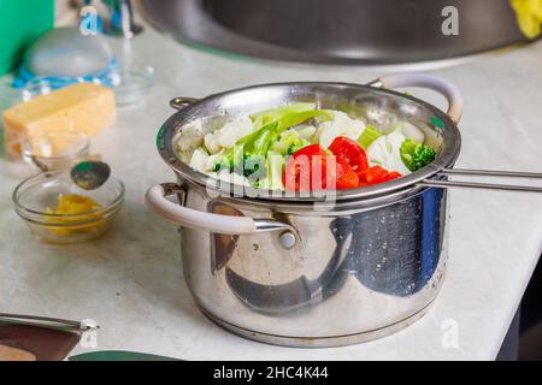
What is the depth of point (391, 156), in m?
1.225
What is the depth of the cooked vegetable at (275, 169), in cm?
118.1
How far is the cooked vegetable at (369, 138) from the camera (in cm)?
125.1
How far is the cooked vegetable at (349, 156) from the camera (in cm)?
120.2
